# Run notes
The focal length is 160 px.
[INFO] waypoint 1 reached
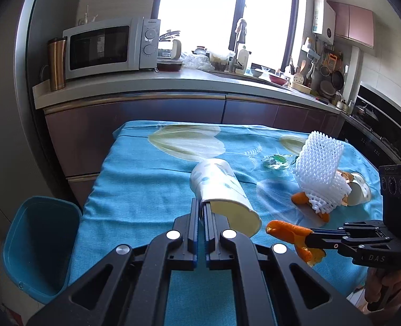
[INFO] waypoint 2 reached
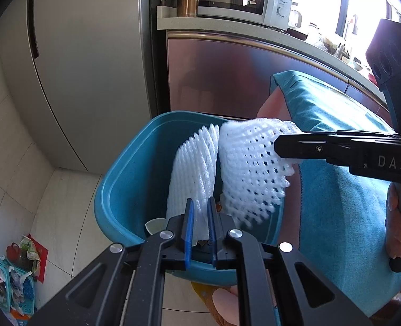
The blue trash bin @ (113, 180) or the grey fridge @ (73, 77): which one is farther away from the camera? That's the grey fridge.
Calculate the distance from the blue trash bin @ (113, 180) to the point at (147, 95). Somewhere around 390 mm.
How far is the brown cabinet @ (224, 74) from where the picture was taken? Roughly 485 mm from the viewpoint.
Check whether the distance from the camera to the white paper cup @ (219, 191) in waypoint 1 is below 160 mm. yep
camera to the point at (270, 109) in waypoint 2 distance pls Maybe 364 mm.
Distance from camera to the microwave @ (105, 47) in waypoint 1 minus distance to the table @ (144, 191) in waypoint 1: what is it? I'd say 246 mm.
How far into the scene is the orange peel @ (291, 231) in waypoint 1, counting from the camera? 144 mm, roughly.
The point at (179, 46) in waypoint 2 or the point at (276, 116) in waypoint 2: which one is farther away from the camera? Probably the point at (179, 46) in waypoint 2.
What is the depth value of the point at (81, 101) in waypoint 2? The camera is 466 mm from the point at (81, 101) in waypoint 2.
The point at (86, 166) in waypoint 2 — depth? Close to 811 mm.
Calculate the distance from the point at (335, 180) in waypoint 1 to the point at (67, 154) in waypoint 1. About 803 mm apart.
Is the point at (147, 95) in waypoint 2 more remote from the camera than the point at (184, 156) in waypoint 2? yep
